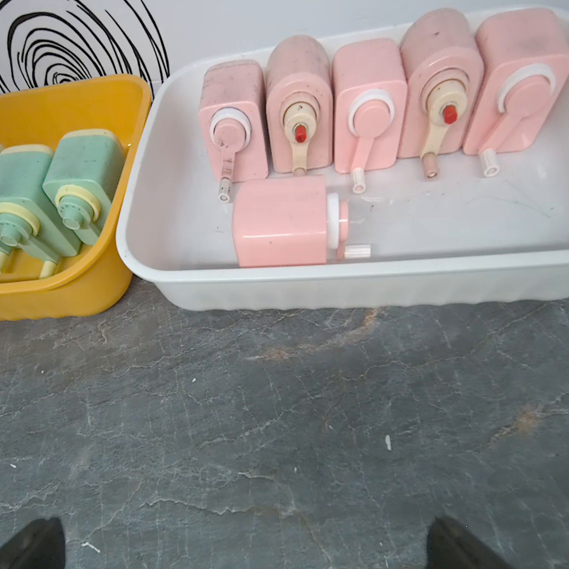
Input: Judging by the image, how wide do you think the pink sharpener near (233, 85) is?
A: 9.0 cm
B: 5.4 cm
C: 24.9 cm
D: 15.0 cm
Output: B
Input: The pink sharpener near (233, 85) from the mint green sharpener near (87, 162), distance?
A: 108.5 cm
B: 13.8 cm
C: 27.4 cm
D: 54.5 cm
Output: B
